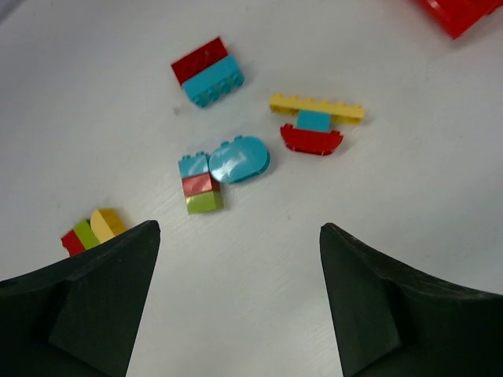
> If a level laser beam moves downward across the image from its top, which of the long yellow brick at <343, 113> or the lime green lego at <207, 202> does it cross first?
The long yellow brick
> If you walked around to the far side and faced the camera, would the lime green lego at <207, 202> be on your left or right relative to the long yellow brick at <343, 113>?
Right
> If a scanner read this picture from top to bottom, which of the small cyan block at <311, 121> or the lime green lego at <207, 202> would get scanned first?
The small cyan block
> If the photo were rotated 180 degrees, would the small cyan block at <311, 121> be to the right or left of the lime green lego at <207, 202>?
Left
